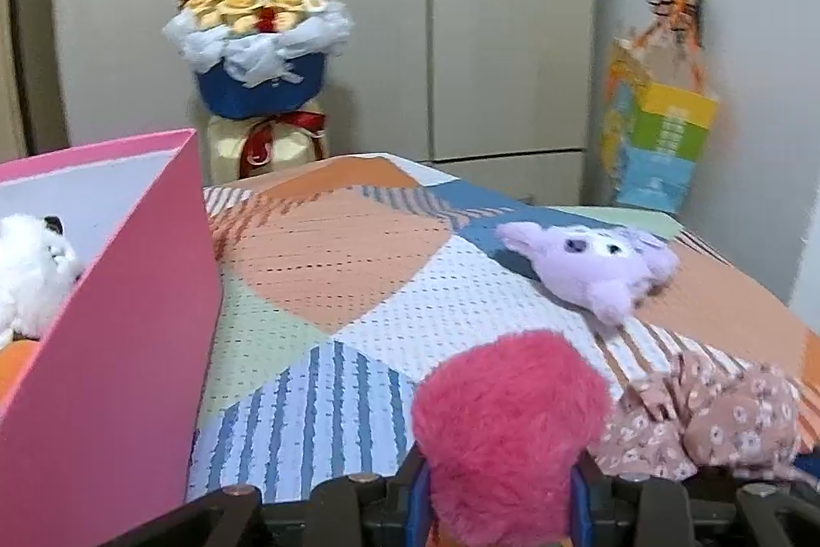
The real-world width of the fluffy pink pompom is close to 4 cm.
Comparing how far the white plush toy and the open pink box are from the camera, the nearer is the open pink box.
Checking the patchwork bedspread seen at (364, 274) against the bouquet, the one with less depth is the patchwork bedspread.
